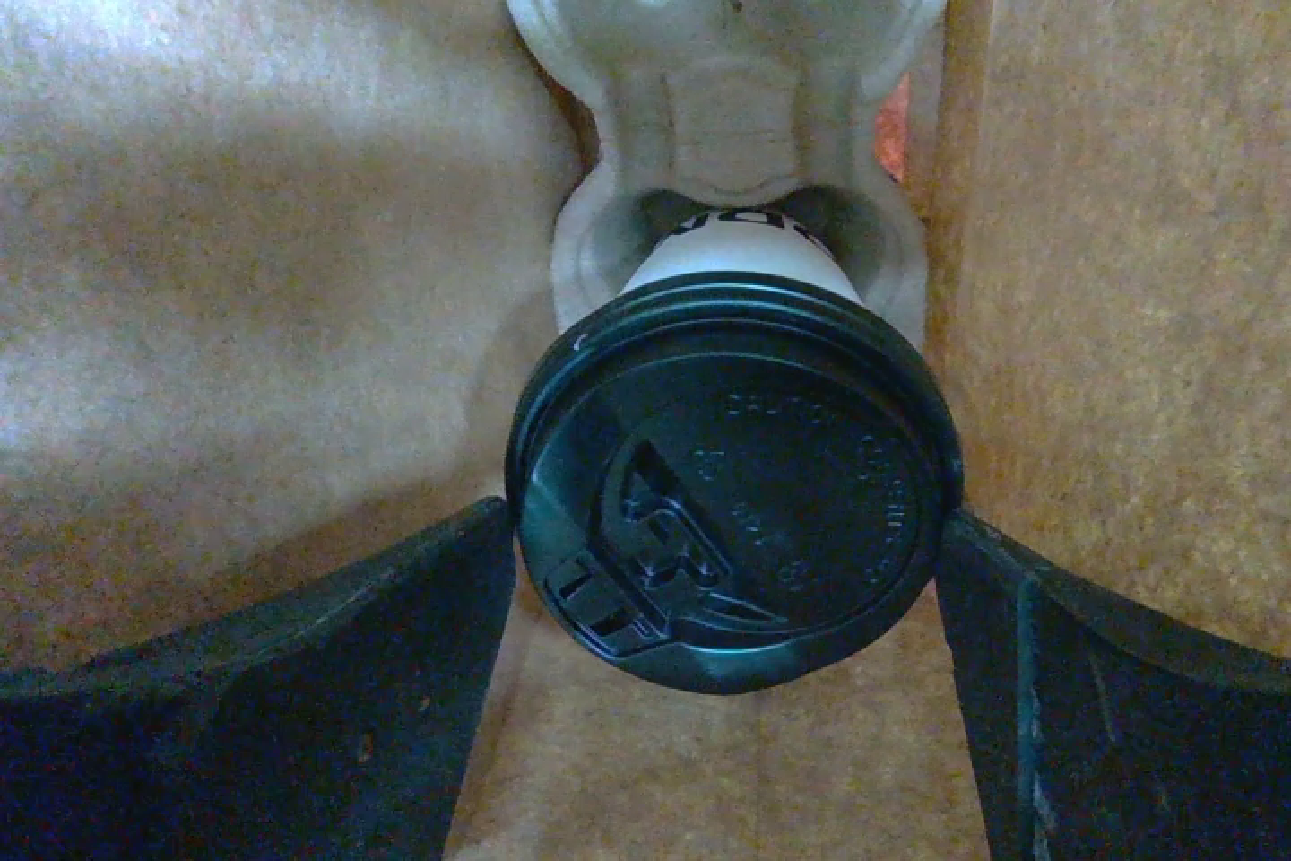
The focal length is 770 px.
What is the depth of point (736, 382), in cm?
12.8
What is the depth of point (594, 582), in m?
0.14
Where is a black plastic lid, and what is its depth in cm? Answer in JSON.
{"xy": [736, 456], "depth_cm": 13.4}
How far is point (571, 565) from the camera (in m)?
0.14
